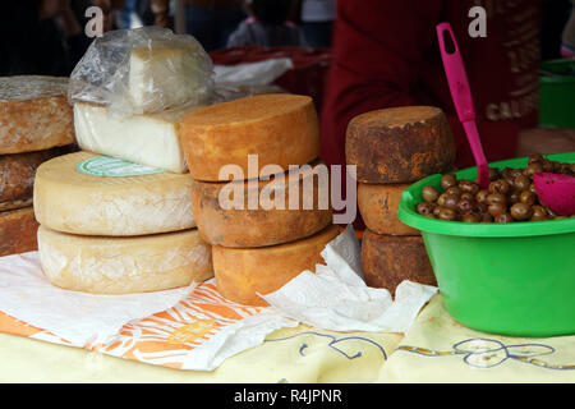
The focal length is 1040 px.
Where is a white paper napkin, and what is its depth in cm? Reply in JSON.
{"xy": [348, 294], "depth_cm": 139.4}
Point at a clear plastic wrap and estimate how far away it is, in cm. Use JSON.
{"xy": [143, 72], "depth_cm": 152.6}
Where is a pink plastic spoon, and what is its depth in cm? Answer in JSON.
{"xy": [463, 101], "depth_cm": 132.1}
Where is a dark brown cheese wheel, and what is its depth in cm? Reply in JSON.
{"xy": [263, 208], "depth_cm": 138.4}
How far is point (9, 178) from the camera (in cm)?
165.4
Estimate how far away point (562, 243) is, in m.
1.189
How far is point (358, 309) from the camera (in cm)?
135.9
